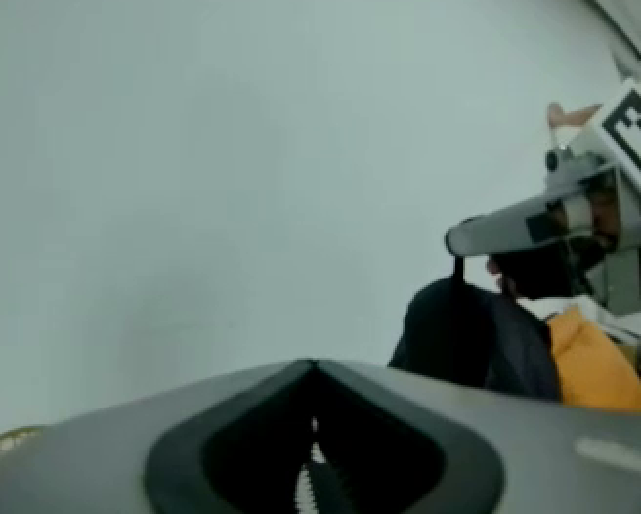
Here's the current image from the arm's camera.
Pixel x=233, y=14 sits 58.8cm from the camera.
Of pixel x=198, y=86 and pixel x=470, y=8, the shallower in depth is pixel x=198, y=86.
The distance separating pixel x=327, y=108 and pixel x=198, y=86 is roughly 32.9cm.
